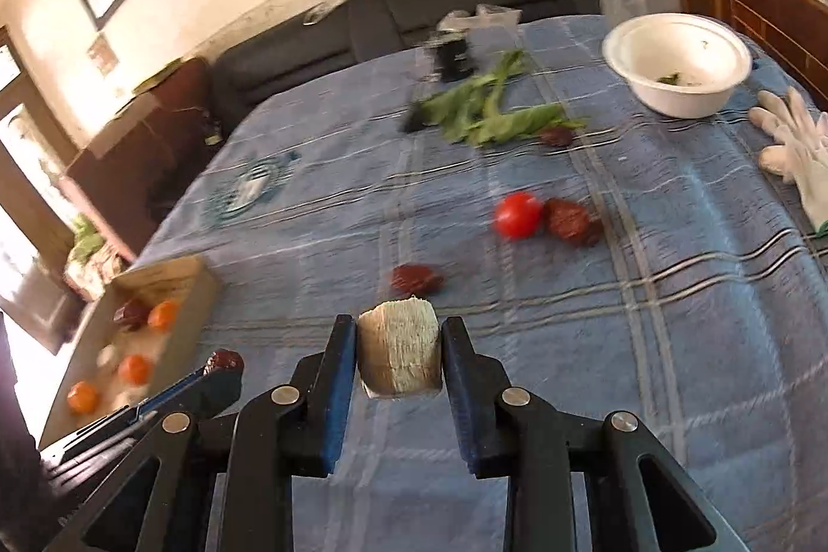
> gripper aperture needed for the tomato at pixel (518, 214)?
1.2 in.
